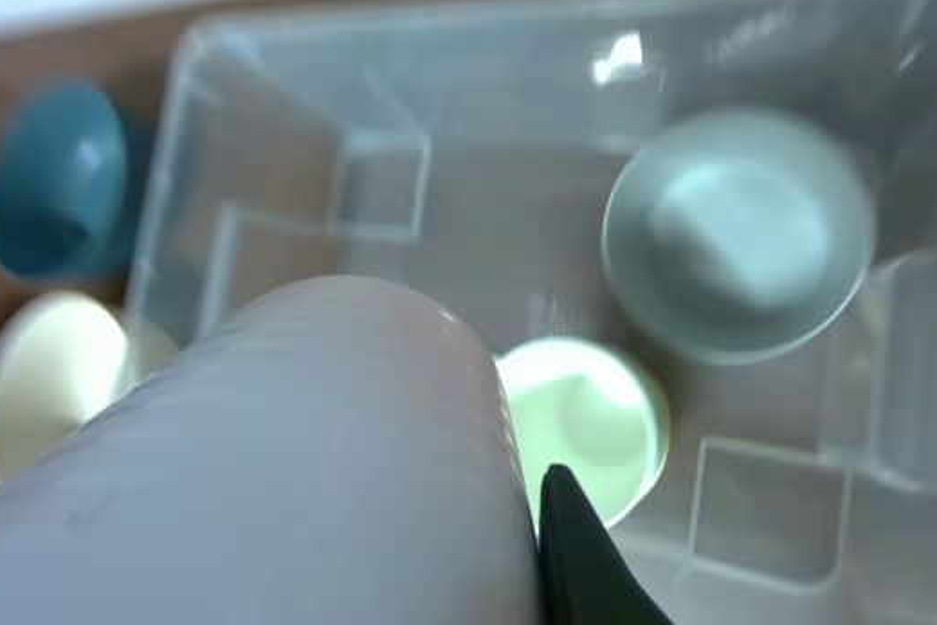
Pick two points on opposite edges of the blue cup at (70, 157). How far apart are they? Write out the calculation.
Physical size: about 15.8 cm
Endpoints: (49, 276), (85, 81)
Size in pixels = sqrt((85 - 49)^2 + (276 - 81)^2) = 198 px
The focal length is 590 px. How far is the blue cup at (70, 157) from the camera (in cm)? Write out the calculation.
Distance from the camera = focal length * physical size / size in pixels = 590 * 15.8 / 198 = 47.1 cm
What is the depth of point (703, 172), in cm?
32.1
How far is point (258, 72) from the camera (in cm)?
33.6
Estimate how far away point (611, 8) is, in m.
0.24
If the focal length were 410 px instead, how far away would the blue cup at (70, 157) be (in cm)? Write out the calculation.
Distance from the camera = focal length * physical size / size in pixels = 410 * 15.8 / 198 = 32.7 cm
